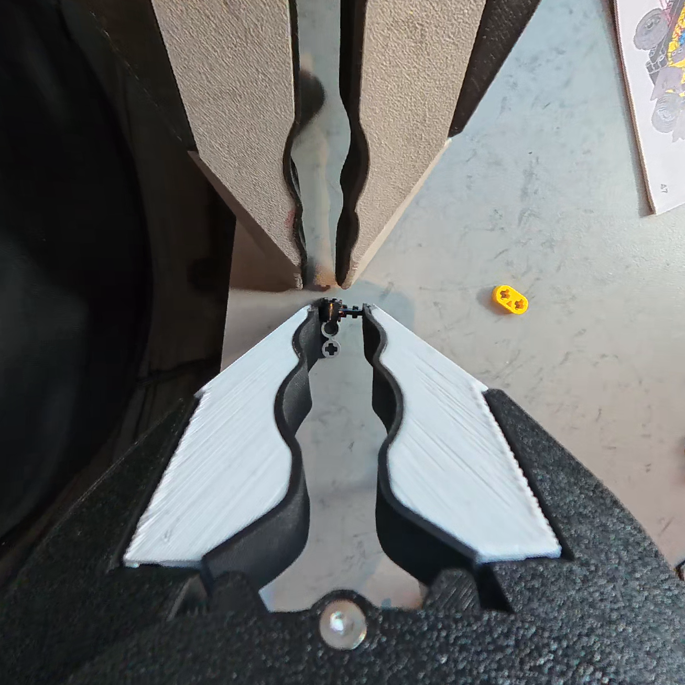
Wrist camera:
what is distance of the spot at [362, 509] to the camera Depth: 182mm.
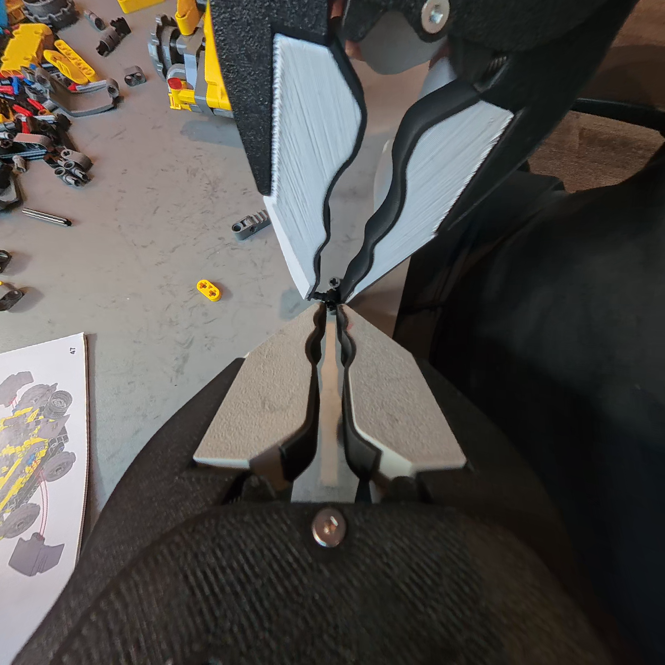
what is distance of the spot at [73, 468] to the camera Depth: 137mm.
